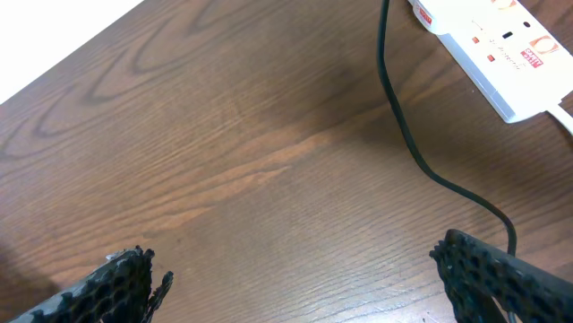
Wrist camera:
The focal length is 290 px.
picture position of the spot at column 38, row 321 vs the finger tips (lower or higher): lower
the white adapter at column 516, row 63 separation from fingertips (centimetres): 28
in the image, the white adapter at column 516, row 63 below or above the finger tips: above
